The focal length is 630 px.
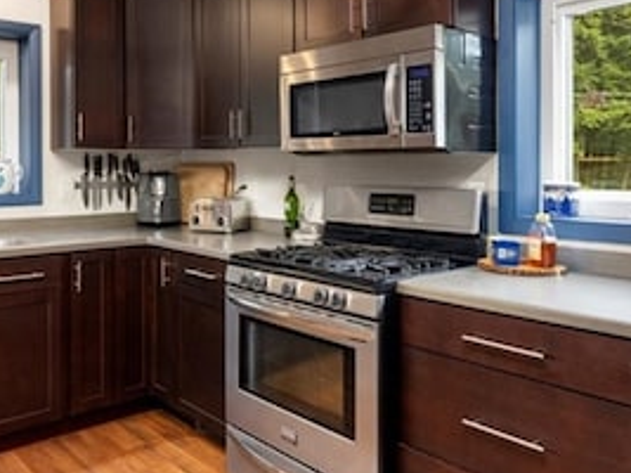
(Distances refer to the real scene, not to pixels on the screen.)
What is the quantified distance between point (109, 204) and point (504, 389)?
2.45m

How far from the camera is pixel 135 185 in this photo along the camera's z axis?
3.58 meters

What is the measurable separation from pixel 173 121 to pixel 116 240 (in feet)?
2.46

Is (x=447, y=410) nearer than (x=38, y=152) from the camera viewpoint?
Yes

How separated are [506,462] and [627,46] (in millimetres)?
1449

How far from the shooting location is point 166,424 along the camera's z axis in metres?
3.06

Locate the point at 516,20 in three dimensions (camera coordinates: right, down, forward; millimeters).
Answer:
(717, -806, 2365)

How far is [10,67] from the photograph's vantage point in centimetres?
316

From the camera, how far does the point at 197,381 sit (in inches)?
113

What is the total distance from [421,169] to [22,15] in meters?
2.21

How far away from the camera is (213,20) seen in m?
3.15

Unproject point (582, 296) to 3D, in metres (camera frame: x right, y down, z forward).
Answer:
(0.71, 0.15, 1.89)

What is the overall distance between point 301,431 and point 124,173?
1955mm

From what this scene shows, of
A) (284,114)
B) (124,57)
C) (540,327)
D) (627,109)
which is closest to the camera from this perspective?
(540,327)

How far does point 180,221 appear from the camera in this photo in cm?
356

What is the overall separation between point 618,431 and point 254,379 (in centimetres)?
124

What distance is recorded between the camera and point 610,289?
6.61ft

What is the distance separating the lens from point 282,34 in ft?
9.25

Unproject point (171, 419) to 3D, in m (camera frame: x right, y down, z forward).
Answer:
(-0.73, 0.89, 3.12)

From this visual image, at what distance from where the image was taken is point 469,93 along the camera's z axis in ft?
7.66

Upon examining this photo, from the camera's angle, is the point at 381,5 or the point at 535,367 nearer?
the point at 535,367

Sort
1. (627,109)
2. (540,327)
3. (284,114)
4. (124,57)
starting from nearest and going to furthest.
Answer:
(540,327), (627,109), (284,114), (124,57)

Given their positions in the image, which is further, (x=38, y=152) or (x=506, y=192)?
(x=38, y=152)
